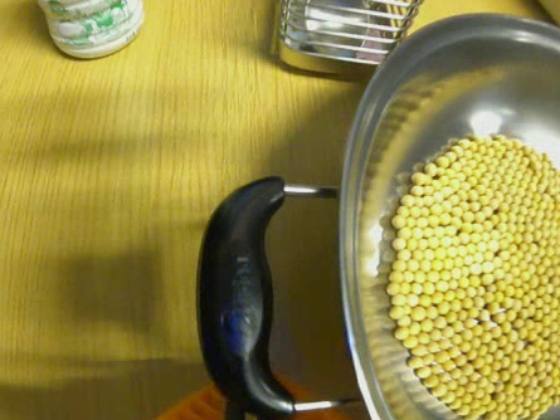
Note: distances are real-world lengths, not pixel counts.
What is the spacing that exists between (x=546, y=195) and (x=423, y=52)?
13.0 cm

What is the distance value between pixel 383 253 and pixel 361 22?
15.0 cm

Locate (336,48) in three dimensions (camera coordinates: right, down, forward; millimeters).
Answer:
(34, -106, 219)

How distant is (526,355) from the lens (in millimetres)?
169

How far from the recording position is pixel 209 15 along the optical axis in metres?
0.249

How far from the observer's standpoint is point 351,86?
23.6 cm

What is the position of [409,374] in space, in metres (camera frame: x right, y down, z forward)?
(0.058, 0.083, 0.162)

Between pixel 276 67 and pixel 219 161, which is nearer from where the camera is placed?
pixel 219 161

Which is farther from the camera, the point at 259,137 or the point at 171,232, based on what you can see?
the point at 259,137

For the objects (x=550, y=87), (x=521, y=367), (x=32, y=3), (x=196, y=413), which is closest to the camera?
(x=196, y=413)

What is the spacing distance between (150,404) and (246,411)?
0.226 ft

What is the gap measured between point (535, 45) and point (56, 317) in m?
0.297

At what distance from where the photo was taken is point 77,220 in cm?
17.8

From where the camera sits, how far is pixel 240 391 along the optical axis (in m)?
0.102

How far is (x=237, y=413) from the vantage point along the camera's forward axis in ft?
0.357

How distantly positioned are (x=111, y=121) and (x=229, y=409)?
172 millimetres

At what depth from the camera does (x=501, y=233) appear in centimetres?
19.8

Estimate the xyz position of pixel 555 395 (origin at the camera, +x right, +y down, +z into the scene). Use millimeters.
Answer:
(151, 115, 159)

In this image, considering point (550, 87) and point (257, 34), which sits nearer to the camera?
point (550, 87)

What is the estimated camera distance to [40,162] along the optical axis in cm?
18.7

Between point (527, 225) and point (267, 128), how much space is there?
160 millimetres

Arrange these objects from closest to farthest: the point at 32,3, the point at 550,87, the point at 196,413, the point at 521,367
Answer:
the point at 196,413 → the point at 521,367 → the point at 550,87 → the point at 32,3

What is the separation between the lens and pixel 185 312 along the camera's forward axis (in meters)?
0.170
